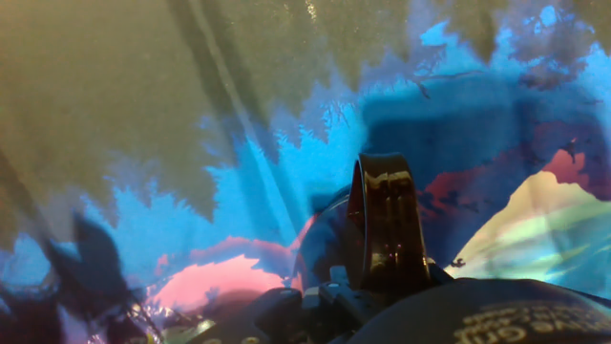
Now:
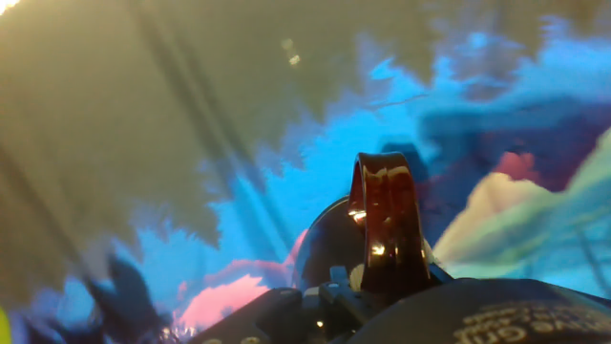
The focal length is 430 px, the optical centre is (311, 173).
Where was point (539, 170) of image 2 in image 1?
[590, 174]
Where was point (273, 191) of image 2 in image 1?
[285, 162]
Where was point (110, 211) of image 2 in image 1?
[83, 163]
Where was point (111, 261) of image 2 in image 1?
[77, 221]
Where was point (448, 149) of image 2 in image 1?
[494, 138]
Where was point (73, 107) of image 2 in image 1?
[51, 28]
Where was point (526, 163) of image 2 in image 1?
[577, 165]
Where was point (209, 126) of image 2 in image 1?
[219, 74]
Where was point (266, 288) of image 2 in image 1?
[264, 272]
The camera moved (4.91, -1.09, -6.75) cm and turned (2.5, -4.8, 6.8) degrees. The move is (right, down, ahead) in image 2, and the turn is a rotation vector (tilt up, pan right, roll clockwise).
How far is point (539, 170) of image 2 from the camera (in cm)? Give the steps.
In image 1: (590, 174)
Lens distortion: small
With the camera's turn undone = (590, 174) rotated by (-2.5, 4.8, -6.8) degrees = (643, 156)
Parallax in x = 643 − 539 = 104 px
Pixels from centre = 643 − 311 = 332 px
Depth = (focal length × move right − pixels from centre × move ahead) ÷ parallax = (430 × 4.91 − 332 × (-6.75)) ÷ 104 = (2111.3 − (-2241)) ÷ 104 = 4352.3 ÷ 104 = 41.8 cm
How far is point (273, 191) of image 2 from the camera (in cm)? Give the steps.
In image 1: (285, 162)
Lens distortion: small
With the camera's turn undone = (285, 162) rotated by (-2.5, 4.8, -6.8) degrees = (321, 182)
Parallax in x = 321 − 273 = 48 px
Pixels from centre = 321 − 311 = 10 px
Depth = (focal length × move right − pixels from centre × move ahead) ÷ parallax = (430 × 4.91 − 10 × (-6.75)) ÷ 48 = (2111.3 − (-67.5)) ÷ 48 = 2178.8 ÷ 48 = 45.4 cm
